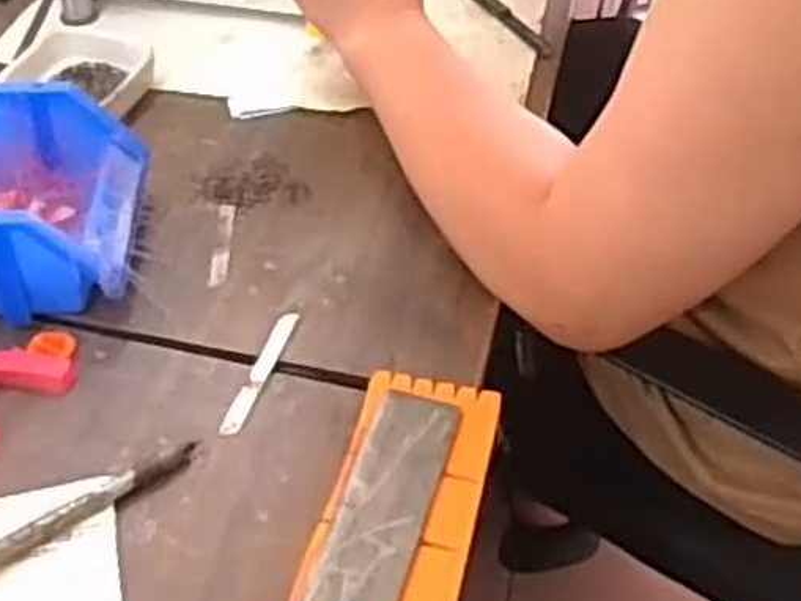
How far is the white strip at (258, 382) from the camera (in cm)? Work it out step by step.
Opposite edges: (294, 312), (225, 438)
Real size ≈ 7.6 cm
Apparent size = √((294 - 225)² + (438 - 312)²) = 144 px
Focal length ≈ 1100 px
Distance = focal length × real size / apparent size = 1100 × 7.6 / 144 = 58.1 cm
